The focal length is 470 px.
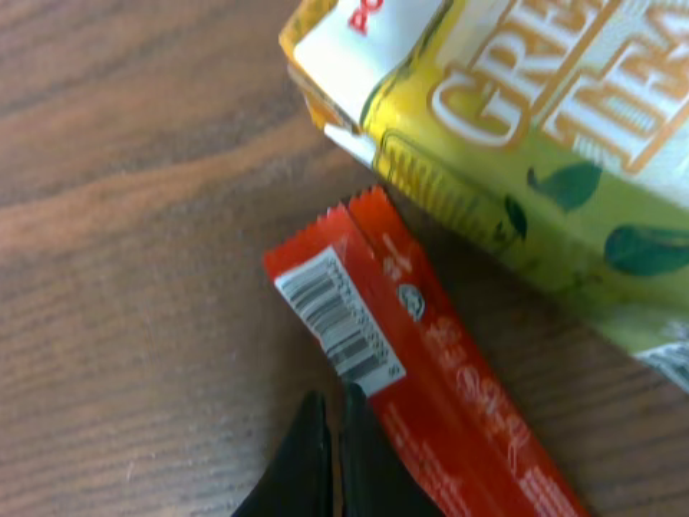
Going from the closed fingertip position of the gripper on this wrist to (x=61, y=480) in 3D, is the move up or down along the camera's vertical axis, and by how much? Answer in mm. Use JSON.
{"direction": "down", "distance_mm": 23}

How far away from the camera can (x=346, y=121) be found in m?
0.096

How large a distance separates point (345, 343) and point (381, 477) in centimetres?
4.4

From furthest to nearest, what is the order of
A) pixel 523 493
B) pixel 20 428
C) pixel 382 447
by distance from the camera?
1. pixel 20 428
2. pixel 523 493
3. pixel 382 447

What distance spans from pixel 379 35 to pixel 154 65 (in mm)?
77

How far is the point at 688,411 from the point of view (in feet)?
0.335

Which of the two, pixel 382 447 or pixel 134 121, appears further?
pixel 134 121

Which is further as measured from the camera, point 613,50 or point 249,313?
point 249,313

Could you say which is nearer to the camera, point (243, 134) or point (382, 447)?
point (382, 447)

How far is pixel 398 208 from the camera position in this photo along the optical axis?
4.51 inches

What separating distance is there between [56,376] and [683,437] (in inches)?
5.90

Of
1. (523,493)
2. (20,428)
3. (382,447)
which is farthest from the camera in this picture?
(20,428)

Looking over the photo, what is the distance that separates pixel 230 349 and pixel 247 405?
1.4cm

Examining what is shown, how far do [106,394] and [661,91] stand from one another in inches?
5.26

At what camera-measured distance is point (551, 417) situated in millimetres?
105

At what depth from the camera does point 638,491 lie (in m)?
0.101

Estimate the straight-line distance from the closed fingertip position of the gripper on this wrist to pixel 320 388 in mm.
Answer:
17

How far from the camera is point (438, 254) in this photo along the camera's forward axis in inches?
4.43

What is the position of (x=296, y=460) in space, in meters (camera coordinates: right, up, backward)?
(-0.007, -0.028, -0.065)

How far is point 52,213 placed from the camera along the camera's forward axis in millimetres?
127

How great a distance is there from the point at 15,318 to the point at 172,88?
78 mm

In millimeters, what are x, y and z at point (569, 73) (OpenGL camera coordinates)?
(37, 30, -78)

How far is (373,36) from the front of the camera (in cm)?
8.6

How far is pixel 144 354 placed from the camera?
11.8cm

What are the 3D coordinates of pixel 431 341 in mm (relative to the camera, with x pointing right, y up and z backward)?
(19, -18, -101)

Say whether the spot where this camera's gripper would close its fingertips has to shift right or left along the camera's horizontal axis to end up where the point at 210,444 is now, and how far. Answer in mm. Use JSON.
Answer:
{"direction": "left", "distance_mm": 28}

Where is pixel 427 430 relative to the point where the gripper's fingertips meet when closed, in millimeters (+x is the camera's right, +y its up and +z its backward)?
(22, -2, -4)
